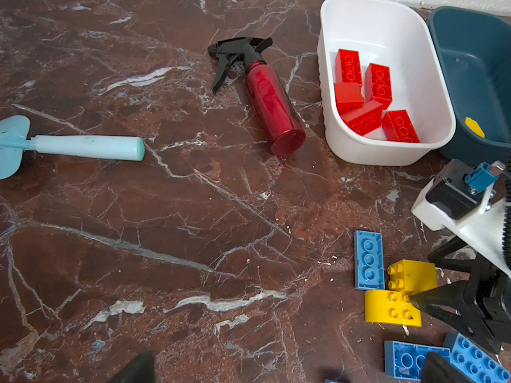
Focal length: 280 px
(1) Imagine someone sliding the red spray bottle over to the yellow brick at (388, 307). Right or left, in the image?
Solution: right
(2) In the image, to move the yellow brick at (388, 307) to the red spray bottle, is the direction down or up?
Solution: up
